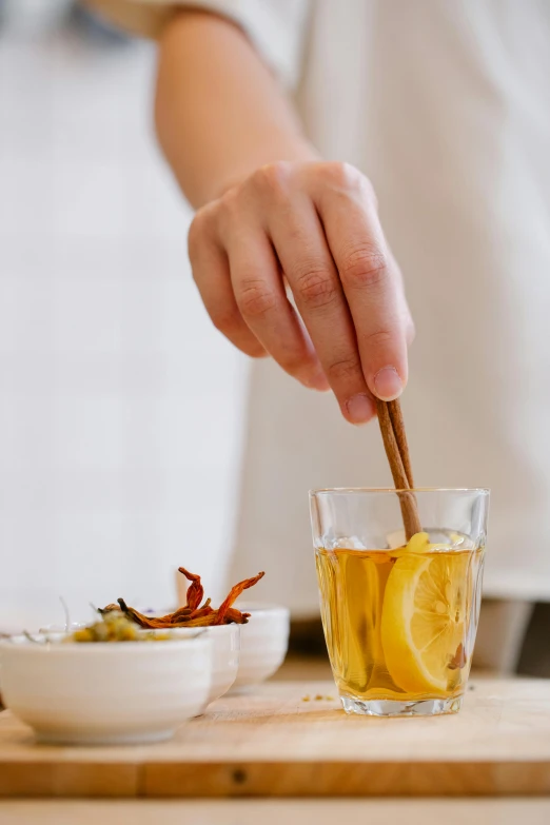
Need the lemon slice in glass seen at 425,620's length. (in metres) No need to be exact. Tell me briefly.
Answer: 0.06 m.
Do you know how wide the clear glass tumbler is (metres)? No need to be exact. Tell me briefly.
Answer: The clear glass tumbler: about 0.07 m.
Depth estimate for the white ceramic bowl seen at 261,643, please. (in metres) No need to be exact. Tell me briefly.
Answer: The camera is 0.70 m from the white ceramic bowl seen at 261,643.
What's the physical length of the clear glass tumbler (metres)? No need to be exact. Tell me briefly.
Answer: Around 0.09 m, longest side.
